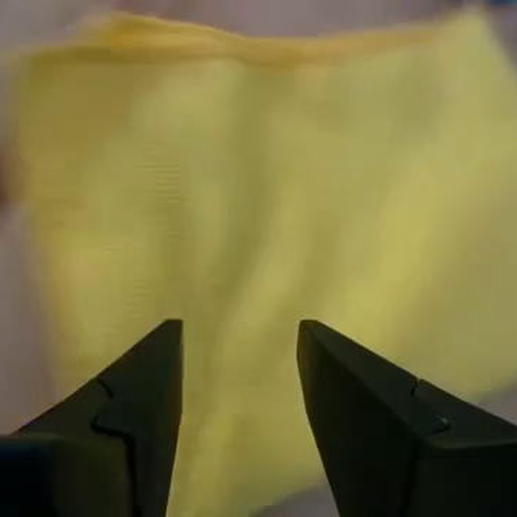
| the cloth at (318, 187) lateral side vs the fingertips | right |
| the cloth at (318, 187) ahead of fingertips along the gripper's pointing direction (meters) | 0.068 |
